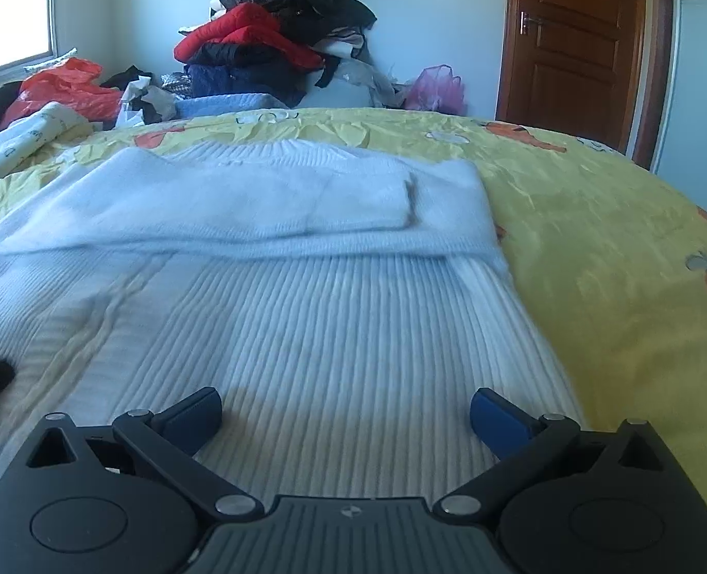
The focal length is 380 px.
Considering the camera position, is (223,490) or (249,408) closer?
(223,490)

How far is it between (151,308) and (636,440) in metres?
0.215

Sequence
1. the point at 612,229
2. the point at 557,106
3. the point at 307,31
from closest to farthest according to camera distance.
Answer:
the point at 612,229, the point at 307,31, the point at 557,106

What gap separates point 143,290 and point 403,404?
157mm

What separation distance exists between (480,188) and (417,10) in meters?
2.125

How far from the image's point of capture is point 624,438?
0.224 feet

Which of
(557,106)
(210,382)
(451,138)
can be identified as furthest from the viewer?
(557,106)

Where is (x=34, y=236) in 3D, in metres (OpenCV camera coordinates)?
(-0.267, -0.046, 0.238)

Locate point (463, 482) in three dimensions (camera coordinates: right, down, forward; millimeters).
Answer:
(38, 67, 116)

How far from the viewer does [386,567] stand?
1.65 inches

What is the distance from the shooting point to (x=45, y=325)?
6.72 inches

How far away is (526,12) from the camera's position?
1.607m

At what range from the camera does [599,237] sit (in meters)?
0.270

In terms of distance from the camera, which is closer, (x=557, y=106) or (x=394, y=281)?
(x=394, y=281)

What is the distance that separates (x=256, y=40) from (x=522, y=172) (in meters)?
1.477

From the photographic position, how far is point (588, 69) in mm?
1707

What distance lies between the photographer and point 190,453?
3.94 inches

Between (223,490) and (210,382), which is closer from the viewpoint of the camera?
(223,490)

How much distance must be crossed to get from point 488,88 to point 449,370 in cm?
228.7

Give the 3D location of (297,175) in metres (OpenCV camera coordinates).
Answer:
(-0.045, -0.092, 0.305)

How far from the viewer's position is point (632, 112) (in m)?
1.756

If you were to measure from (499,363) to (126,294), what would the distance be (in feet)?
0.659

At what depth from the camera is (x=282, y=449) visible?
0.126m
